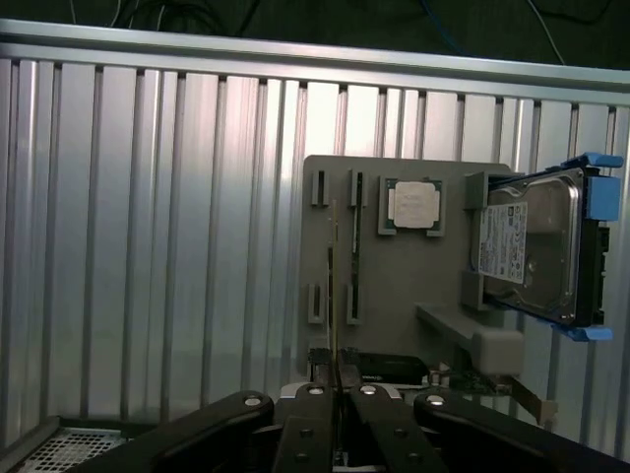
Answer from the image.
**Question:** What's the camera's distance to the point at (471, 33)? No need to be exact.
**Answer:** I'd estimate 124 cm.

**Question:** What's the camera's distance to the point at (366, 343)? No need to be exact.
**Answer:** I'd estimate 38 cm.

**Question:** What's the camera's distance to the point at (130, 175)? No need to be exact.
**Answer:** I'd estimate 38 cm.

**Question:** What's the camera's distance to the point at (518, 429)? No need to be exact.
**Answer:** I'd estimate 9 cm.

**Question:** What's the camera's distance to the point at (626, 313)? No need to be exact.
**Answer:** I'd estimate 41 cm.

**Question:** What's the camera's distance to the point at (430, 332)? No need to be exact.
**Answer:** I'd estimate 38 cm.

